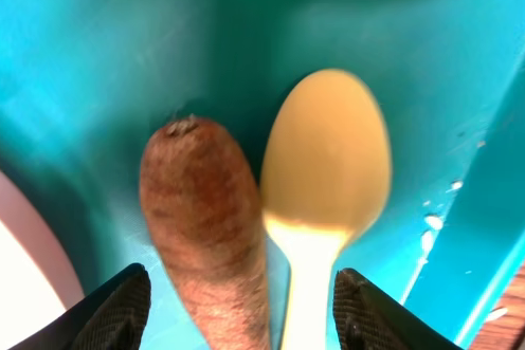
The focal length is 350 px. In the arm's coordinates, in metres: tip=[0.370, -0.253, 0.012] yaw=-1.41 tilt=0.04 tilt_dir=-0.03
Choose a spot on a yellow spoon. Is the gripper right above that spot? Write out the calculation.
Yellow spoon: at (325, 173)
Going straight down, the gripper lands at: (239, 282)
Error right in the picture ≈ 0.022 m
Error up in the picture ≈ 0.031 m
Picture right, in the arm's axes = (cos(yaw), sin(yaw)) = (cos(-1.41), sin(-1.41)) = (0.160, -0.987)
Picture up, in the arm's axes = (-sin(yaw), cos(yaw)) = (0.987, 0.160)
Move = error right * picture right + error up * picture up = 0.022 * (0.160, -0.987) + 0.031 * (0.987, 0.160) = (0.034, -0.017) m
New position = tip + move = (0.370, -0.253) + (0.034, -0.017) = (0.404, -0.270) m
Length of the move = sqrt(0.034^2 + (-0.017)^2) = 0.038 m
Lined up (within 0.02 m)? 0.038 >= 0.02, so no
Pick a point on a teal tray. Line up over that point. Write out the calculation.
Teal tray: at (59, 58)
Going straight down, the gripper lands at: (239, 282)
Error right in the picture ≈ -0.043 m
Error up in the picture ≈ 0.059 m
Picture right, in the arm's axes = (cos(yaw), sin(yaw)) = (cos(-1.41), sin(-1.41)) = (0.160, -0.987)
Picture up, in the arm's axes = (-sin(yaw), cos(yaw)) = (0.987, 0.160)
Move = error right * picture right + error up * picture up = -0.043 * (0.160, -0.987) + 0.059 * (0.987, 0.160) = (0.051, 0.052) m
New position = tip + move = (0.370, -0.253) + (0.051, 0.052) = (0.421, -0.201) m
Length of the move = sqrt(0.051^2 + 0.052^2) = 0.073 m
Lined up before moving (within 0.02 m)? 0.073 >= 0.02, so no
